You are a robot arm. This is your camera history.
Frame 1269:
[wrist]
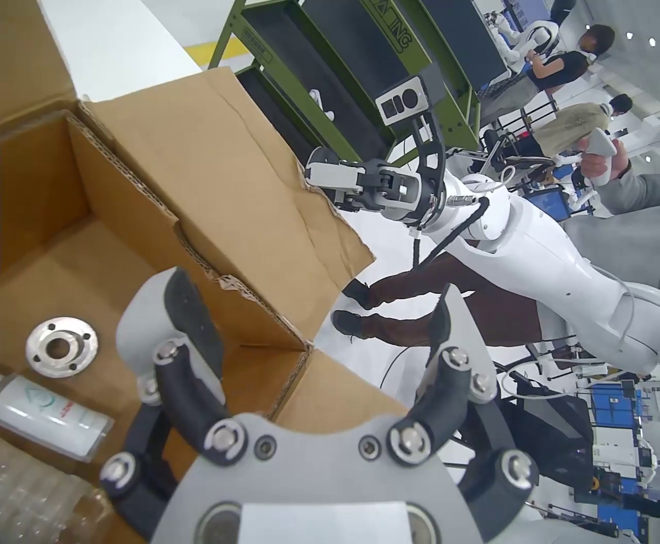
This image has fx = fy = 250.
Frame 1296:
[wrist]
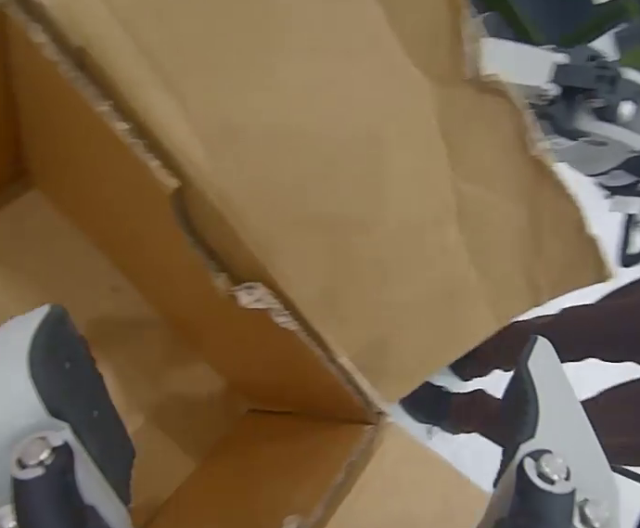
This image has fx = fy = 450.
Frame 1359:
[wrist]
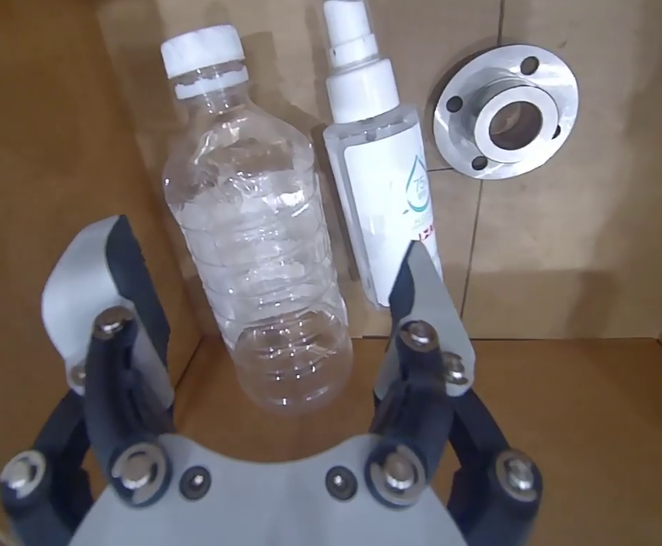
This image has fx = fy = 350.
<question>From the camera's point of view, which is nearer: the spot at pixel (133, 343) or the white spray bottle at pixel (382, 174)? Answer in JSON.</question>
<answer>{"answer": "spot at pixel (133, 343)"}</answer>
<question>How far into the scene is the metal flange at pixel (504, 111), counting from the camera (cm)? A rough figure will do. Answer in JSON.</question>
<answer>{"answer_cm": 15}</answer>
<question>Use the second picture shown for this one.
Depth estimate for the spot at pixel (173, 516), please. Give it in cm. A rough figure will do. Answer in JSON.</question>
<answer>{"answer_cm": 26}</answer>
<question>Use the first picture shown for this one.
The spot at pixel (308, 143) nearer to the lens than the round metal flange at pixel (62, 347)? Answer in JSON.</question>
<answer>{"answer": false}</answer>
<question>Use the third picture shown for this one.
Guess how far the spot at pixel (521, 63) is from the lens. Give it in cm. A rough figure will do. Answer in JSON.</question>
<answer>{"answer_cm": 14}</answer>
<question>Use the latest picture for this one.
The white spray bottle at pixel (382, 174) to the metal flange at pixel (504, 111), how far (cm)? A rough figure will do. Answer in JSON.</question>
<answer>{"answer_cm": 6}</answer>
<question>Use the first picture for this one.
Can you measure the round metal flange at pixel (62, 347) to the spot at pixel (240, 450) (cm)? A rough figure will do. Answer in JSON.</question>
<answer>{"answer_cm": 27}</answer>
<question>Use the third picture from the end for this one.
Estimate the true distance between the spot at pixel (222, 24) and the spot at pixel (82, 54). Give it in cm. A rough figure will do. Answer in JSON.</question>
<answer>{"answer_cm": 144}</answer>
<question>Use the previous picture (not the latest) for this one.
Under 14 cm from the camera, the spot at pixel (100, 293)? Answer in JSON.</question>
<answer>{"answer": false}</answer>
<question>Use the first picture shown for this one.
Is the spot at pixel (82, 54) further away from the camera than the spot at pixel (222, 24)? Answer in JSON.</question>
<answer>{"answer": false}</answer>
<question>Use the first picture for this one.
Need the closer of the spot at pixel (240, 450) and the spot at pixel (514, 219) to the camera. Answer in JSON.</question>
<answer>{"answer": "spot at pixel (240, 450)"}</answer>
